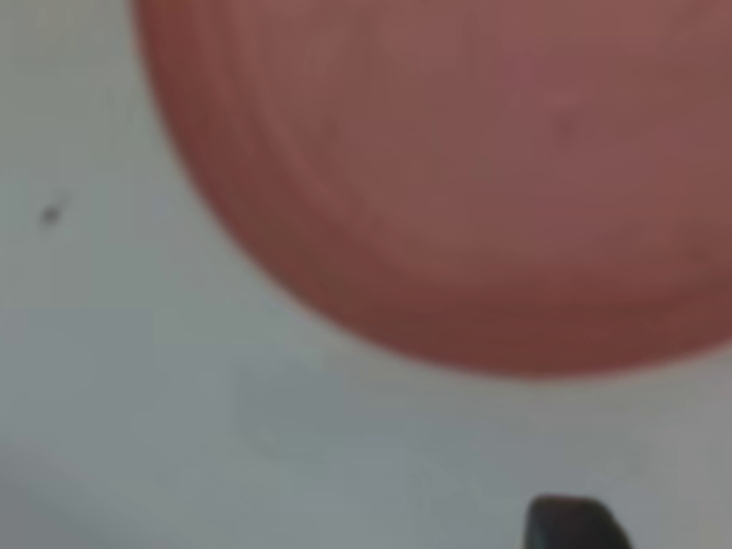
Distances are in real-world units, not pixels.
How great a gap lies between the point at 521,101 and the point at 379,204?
41mm

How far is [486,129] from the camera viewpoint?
0.27m

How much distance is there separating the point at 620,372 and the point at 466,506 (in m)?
0.05

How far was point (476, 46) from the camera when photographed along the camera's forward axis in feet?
0.88

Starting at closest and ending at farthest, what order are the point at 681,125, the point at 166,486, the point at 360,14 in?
the point at 681,125, the point at 360,14, the point at 166,486

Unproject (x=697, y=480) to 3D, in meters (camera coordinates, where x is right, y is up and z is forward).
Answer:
(0.067, -0.042, 0.251)

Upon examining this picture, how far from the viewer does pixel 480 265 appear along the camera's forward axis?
0.881 feet

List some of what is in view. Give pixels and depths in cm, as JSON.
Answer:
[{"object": "plate", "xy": [537, 58], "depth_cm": 26.2}]

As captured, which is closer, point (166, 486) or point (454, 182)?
point (454, 182)

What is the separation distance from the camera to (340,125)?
0.29 m

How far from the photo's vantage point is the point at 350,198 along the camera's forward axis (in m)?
0.28

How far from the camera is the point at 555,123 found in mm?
260

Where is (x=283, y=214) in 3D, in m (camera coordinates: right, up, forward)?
(-0.020, 0.015, 0.290)

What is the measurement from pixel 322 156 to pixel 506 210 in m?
0.05

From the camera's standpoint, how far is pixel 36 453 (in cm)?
34.8

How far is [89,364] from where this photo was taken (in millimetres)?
337

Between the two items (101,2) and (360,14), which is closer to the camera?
(360,14)
